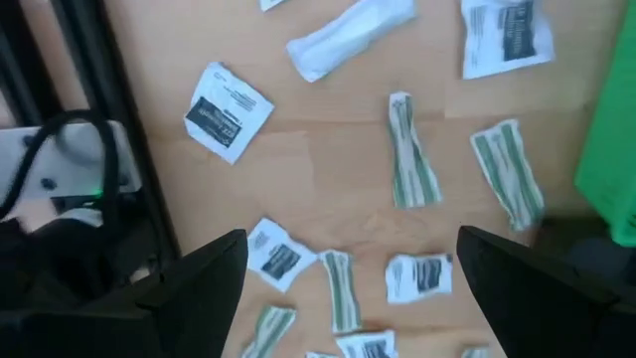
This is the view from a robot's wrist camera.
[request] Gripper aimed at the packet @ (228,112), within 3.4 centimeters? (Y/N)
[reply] N
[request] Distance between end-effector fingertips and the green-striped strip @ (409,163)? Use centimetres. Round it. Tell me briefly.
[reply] It measures 13 centimeters.
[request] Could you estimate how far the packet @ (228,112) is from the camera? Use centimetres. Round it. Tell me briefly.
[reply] I'd say 22 centimeters.
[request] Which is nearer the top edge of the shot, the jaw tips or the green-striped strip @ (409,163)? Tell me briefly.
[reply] The green-striped strip @ (409,163) is nearer the top of the shot than the jaw tips.
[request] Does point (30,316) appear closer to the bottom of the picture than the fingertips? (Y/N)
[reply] Y.
